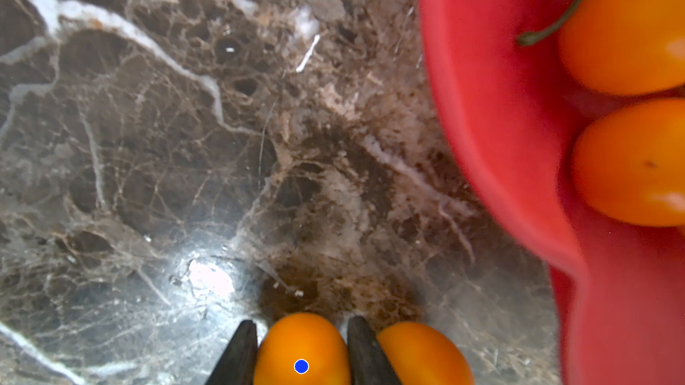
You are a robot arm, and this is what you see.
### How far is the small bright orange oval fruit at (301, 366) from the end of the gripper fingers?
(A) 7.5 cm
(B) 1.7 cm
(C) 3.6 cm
B

